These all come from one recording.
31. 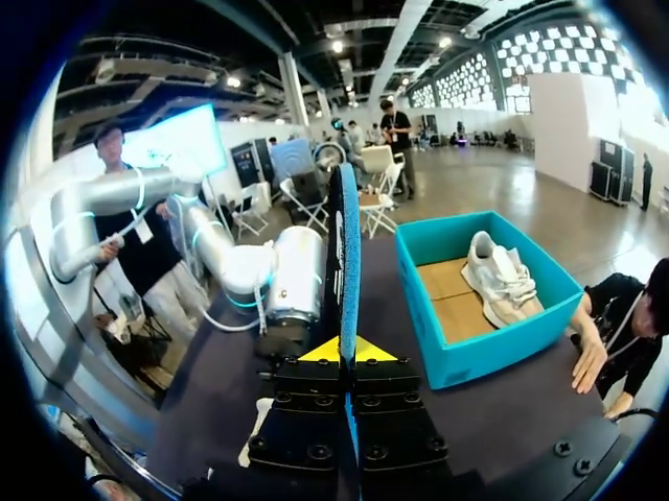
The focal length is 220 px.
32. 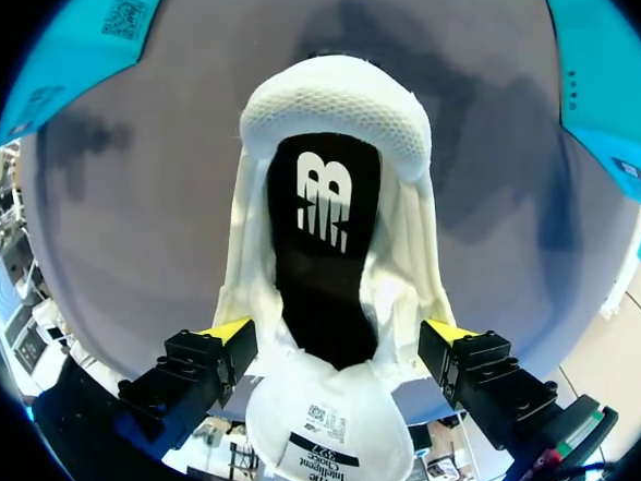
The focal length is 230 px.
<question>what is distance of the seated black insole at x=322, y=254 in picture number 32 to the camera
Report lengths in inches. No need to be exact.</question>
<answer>6 in.</answer>
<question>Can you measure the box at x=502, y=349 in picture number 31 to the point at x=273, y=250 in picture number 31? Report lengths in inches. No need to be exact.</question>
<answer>17 in.</answer>
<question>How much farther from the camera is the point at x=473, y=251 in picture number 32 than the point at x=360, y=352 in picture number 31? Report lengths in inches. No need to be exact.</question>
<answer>3 in.</answer>
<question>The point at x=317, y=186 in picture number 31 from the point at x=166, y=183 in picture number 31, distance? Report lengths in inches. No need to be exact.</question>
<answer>83 in.</answer>
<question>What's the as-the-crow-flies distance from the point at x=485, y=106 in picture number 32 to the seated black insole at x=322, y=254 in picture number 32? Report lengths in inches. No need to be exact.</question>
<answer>7 in.</answer>
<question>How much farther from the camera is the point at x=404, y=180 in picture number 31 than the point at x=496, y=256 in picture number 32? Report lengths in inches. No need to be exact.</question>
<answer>125 in.</answer>
